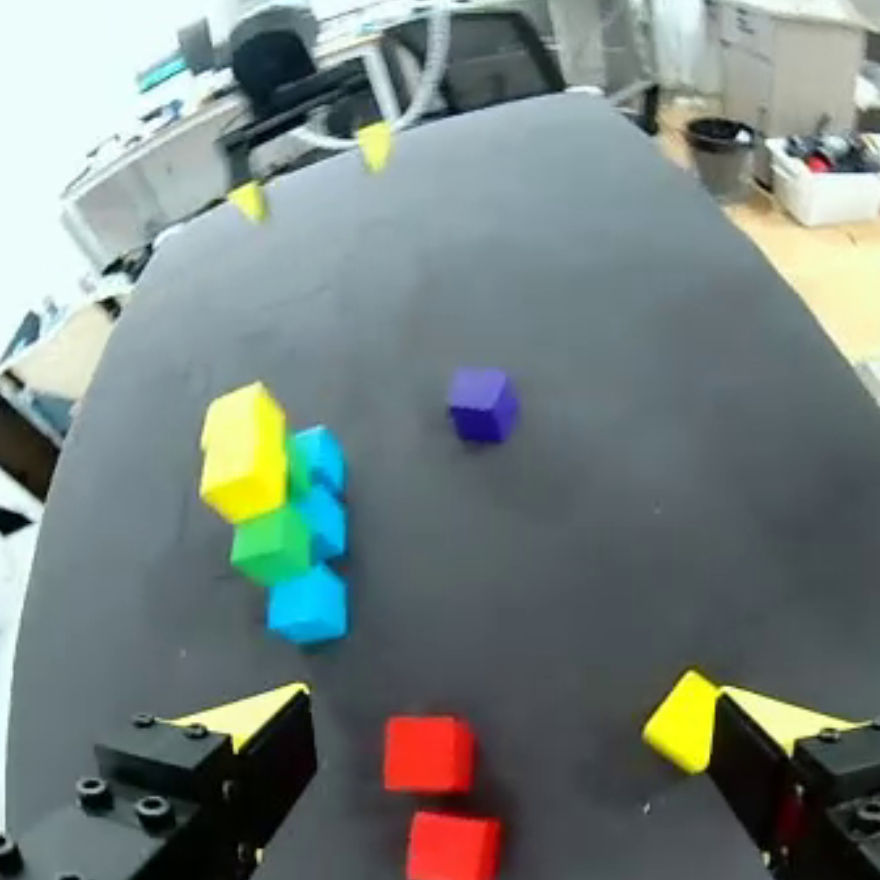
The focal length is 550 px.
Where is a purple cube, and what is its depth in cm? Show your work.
Position in the image: (480, 391)
Edges: (483, 370), (483, 441)
Size in pixels = 441 - 370 = 71 px
True size ≈ 4.1 cm
Depth = focal length × true size / size in pixels = 550 × 4.1 / 71 = 31.8 cm
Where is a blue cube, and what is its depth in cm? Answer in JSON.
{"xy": [307, 606], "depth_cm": 25.8}
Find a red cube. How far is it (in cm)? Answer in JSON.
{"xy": [451, 847], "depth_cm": 18.7}
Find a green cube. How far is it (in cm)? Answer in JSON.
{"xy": [271, 546], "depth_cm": 24.4}
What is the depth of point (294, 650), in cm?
27.9
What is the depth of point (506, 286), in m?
0.40
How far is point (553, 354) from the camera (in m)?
0.35
